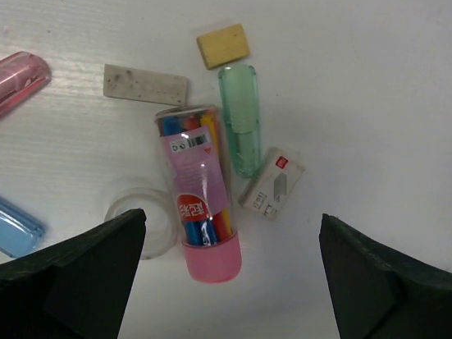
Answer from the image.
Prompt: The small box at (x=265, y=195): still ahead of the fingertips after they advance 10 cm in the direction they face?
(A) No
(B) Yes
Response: (A) No

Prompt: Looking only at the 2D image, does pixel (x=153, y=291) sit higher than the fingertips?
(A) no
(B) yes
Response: (A) no

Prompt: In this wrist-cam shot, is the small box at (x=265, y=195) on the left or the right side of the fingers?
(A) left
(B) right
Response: (B) right

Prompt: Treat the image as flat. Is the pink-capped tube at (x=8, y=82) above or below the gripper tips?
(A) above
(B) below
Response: (A) above

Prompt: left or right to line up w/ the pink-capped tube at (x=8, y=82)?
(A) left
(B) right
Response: (A) left

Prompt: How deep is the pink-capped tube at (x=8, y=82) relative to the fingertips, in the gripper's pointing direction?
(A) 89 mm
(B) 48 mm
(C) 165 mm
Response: (A) 89 mm

